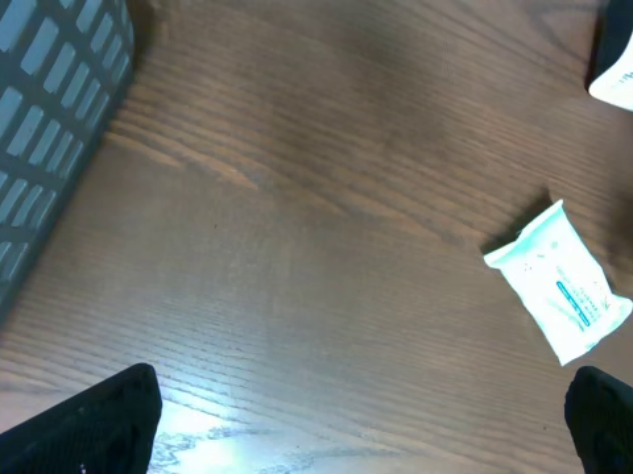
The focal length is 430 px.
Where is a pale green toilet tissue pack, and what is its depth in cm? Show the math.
Position in the image: (549, 267)
Opposite edges: (527, 309), (594, 260)
Apparent size = √((594 − 527)² + (309 − 260)²) = 83 px
Physical size ≈ 7.7 cm
Depth = focal length × physical size / apparent size = 430 × 7.7 / 83 = 39.9 cm
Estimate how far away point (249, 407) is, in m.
0.336
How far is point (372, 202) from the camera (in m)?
0.371
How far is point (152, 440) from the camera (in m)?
0.100
